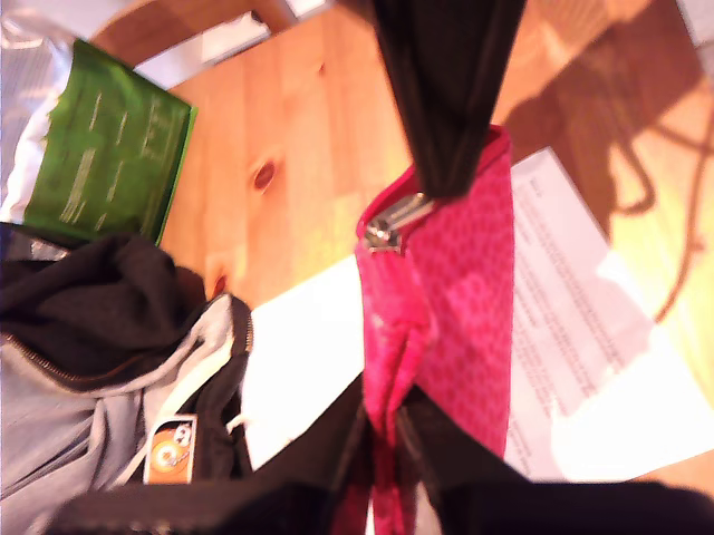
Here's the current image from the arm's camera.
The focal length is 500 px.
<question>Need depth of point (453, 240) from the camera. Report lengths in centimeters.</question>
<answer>It's about 15.1 centimeters away.</answer>
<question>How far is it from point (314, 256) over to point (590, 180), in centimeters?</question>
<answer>It's about 21.6 centimeters.</answer>
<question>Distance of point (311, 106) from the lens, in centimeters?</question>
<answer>The depth is 46.8 centimeters.</answer>
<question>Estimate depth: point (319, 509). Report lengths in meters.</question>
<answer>Estimated at 0.069 meters.</answer>
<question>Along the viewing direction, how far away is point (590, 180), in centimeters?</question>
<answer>Somewhere near 33.8 centimeters.</answer>
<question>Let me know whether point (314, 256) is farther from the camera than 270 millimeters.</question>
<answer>Yes</answer>
